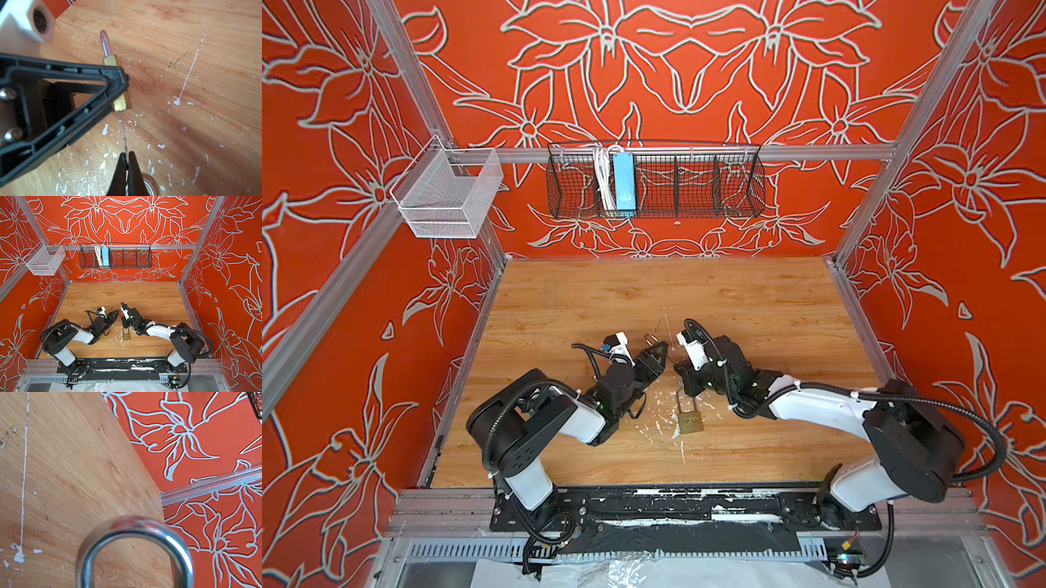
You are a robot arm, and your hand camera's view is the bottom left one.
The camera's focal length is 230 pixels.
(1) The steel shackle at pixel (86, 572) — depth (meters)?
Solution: Approx. 0.074 m
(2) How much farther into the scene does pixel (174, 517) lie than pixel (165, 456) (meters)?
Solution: Approx. 0.132 m
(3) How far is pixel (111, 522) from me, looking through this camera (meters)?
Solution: Approx. 0.069 m
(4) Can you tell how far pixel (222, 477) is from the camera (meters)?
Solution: Approx. 0.803 m
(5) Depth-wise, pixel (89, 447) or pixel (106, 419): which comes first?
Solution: Pixel (89, 447)
